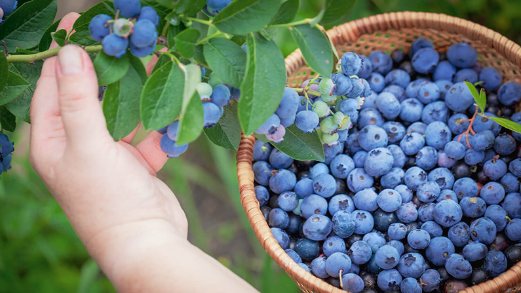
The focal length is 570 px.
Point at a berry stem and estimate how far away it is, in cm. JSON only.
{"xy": [46, 54], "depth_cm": 35.1}
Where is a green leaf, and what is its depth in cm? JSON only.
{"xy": [261, 83], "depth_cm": 30.8}
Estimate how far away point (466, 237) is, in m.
0.44
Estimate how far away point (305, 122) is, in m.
0.39
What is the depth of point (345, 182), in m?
0.49
